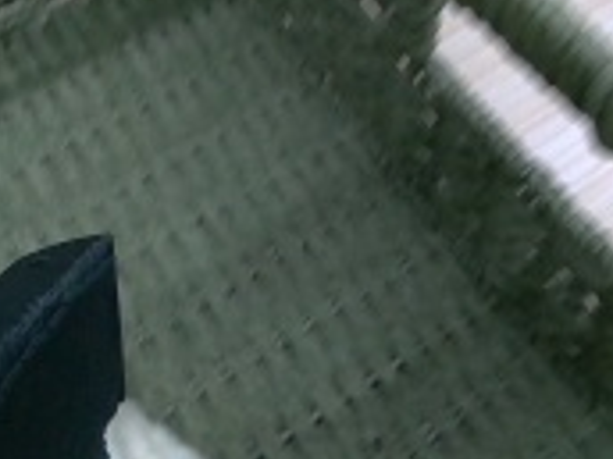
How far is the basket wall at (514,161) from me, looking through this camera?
Roughly 18.5 centimetres
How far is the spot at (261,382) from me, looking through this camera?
Roughly 23.1 centimetres
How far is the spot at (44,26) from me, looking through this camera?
Roughly 30.1 centimetres
